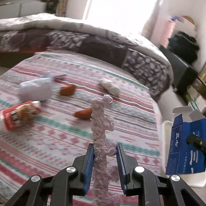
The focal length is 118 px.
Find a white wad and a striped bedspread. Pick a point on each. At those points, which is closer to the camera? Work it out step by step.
White wad: at (109, 86), depth: about 37.5 cm
Striped bedspread: at (35, 143), depth: about 21.4 cm
Depths: 21.4 < 37.5
Answer: striped bedspread
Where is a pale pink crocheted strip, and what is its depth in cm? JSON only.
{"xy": [101, 137], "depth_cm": 12.5}
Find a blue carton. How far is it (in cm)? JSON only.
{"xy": [185, 145], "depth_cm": 17.8}
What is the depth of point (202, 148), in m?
0.14
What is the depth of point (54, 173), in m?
0.19
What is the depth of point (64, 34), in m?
0.56
